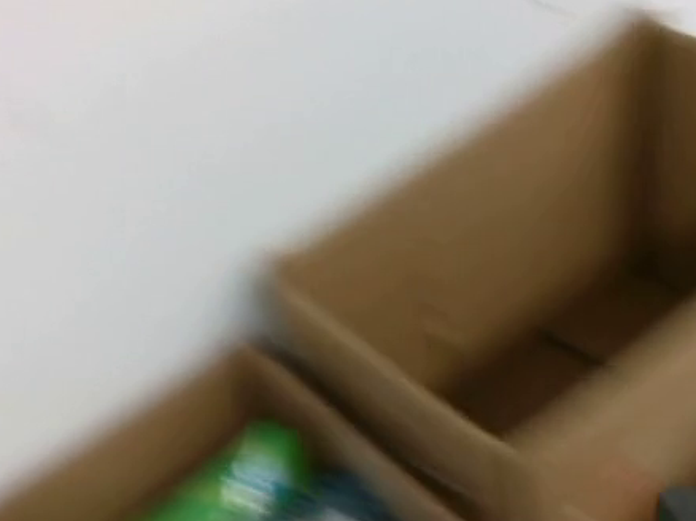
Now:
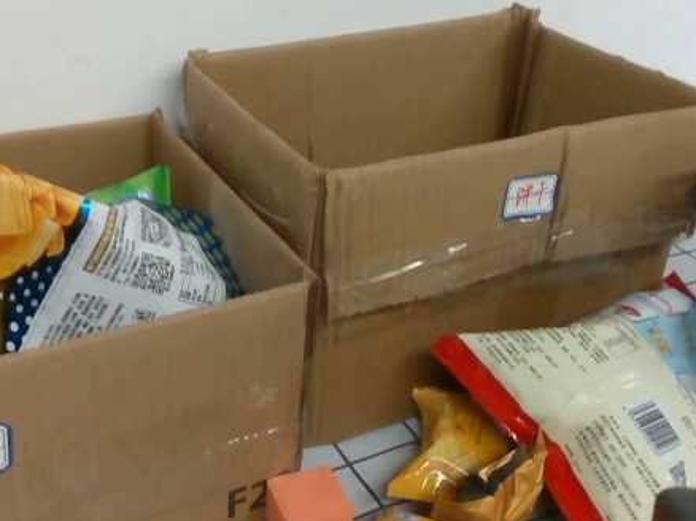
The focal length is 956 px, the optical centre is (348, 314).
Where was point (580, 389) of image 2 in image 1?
out of view
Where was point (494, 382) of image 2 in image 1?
out of view
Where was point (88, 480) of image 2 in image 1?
out of view
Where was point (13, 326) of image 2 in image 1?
out of view
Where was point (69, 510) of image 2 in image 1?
out of view
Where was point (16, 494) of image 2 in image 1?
out of view
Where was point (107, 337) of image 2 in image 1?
out of view
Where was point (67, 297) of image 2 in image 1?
out of view
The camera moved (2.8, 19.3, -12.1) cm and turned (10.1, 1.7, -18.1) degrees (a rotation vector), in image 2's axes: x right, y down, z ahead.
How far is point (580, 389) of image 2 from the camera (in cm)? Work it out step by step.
Match in image 1: out of view, so can't triangulate
Estimated depth ≈ 51.1 cm
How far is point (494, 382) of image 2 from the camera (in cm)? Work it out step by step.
Match in image 1: out of view, so can't triangulate
Estimated depth ≈ 53.0 cm
